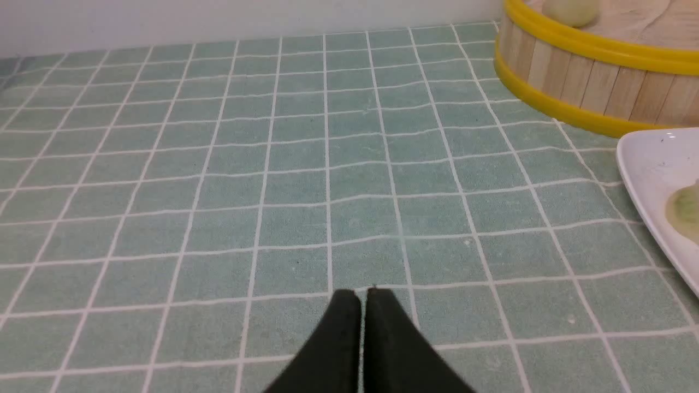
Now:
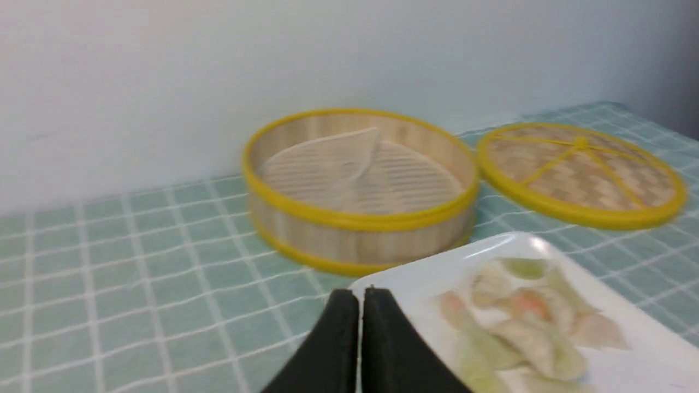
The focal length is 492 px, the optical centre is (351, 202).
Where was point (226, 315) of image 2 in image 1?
[457, 152]
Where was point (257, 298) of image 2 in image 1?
[496, 141]
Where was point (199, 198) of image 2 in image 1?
[438, 41]
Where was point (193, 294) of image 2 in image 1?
[425, 127]
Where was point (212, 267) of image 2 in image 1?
[449, 105]
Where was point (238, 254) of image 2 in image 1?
[479, 97]
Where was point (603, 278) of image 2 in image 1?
out of view
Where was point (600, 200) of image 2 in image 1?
out of view
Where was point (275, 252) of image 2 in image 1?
[519, 100]
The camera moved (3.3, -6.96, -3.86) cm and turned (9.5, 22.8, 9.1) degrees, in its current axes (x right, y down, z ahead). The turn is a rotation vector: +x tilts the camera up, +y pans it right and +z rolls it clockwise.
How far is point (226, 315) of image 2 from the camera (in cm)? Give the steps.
In image 1: (457, 152)
Lens distortion: small
Corrected for the turn = (457, 152) rotated by (-9.5, -22.8, -9.1) degrees = (256, 234)
Shift in y = 234 - 315 = -81 px
Pixels from centre = 234 - 202 = 32 px
Depth = (focal length * move down - pixels from centre * move ahead) / shift = (492 * (-6.96) - 32 * (-3.86)) / (-81) = (-3424.32 - (-123.52)) / (-81) = -3300.8 / (-81) = 40.8 cm
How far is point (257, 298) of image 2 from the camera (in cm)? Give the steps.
In image 1: (496, 141)
Lens distortion: small
Corrected for the turn = (496, 141) rotated by (-9.5, -22.8, -9.1) degrees = (291, 218)
Shift in y = 218 - 298 = -80 px
Pixels from centre = 218 - 202 = 16 px
Depth = (focal length * move down - pixels from centre * move ahead) / shift = (492 * (-6.96) - 16 * (-3.86)) / (-80) = (-3424.32 - (-61.76)) / (-80) = -3362.56 / (-80) = 42.0 cm
